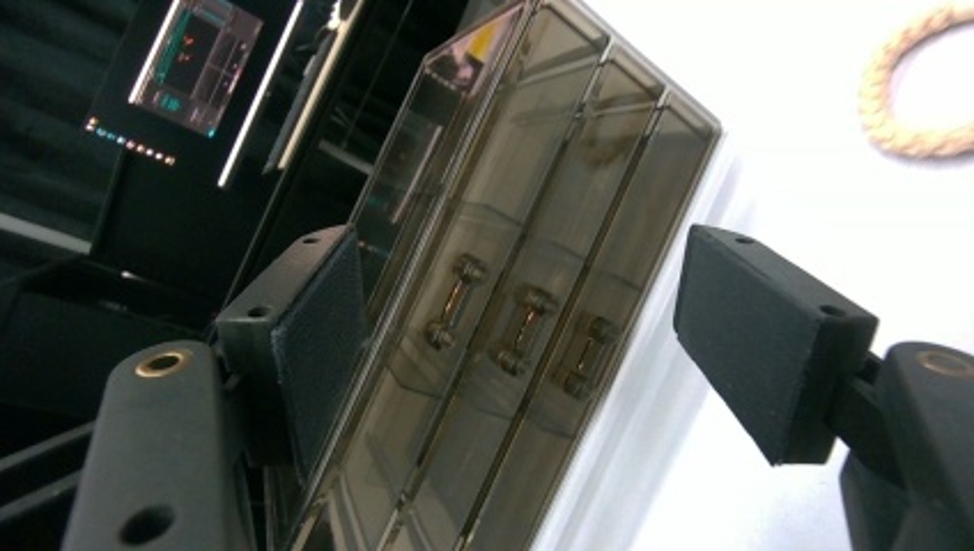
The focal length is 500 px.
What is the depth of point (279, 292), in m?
0.080
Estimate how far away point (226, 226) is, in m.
1.356
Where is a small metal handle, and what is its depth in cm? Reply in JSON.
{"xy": [536, 301], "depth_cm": 19.6}
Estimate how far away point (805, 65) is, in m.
0.198
